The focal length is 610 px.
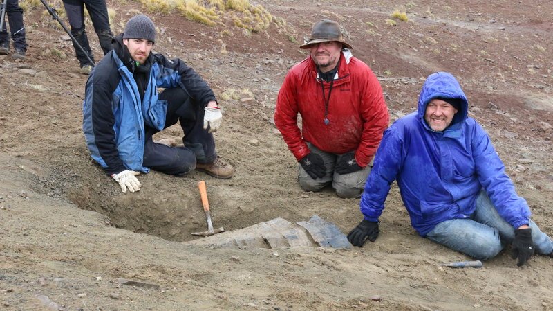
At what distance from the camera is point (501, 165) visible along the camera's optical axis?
466cm

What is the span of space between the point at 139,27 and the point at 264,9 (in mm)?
9668

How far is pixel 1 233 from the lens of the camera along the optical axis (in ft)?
12.1

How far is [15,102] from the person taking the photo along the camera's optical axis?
22.1ft

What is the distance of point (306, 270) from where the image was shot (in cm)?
397

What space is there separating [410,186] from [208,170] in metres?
2.27

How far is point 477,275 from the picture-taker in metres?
4.36

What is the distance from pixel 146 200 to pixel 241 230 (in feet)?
3.35

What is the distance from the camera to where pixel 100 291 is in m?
2.96

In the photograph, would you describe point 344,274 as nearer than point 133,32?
Yes

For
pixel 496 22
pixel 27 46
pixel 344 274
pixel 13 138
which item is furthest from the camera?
pixel 496 22

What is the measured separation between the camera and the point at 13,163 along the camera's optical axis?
5254mm

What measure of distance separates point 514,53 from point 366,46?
4.52 metres

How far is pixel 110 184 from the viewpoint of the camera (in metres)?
5.45

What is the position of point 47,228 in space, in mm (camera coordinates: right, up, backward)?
(-1480, -473, -3963)

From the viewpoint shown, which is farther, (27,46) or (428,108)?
(27,46)

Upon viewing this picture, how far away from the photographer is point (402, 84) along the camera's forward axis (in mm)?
12086

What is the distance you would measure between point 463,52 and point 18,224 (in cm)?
1364

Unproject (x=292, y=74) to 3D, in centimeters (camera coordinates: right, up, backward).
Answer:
(15, 76, -575)

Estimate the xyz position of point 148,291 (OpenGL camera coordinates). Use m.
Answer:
(-0.64, -0.68, -3.08)

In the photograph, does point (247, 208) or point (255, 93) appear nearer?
point (247, 208)

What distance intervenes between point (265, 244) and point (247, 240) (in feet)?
0.47

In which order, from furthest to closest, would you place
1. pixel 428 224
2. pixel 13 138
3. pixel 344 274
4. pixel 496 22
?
pixel 496 22, pixel 13 138, pixel 428 224, pixel 344 274
